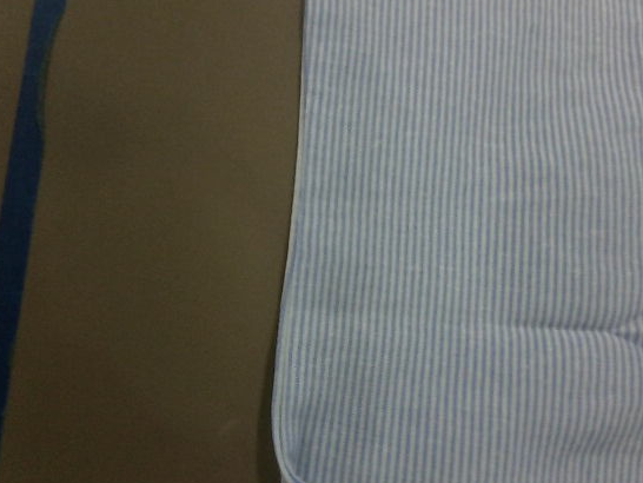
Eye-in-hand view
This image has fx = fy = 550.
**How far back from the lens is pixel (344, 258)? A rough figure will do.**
Estimated at 7 inches.

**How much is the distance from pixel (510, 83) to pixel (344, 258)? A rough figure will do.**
Roughly 3 inches in a straight line.

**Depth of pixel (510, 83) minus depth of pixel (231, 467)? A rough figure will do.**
Depth difference is 1 inch.

